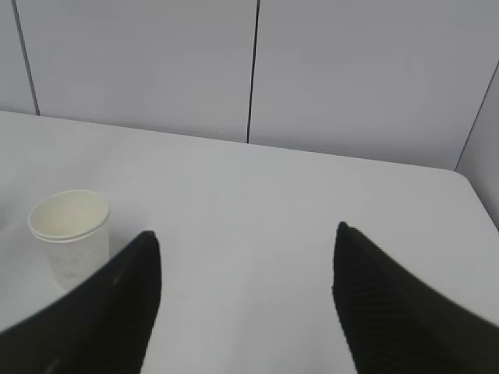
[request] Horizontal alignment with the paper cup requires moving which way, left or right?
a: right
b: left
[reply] b
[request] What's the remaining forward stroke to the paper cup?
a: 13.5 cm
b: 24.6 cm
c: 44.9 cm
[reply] b
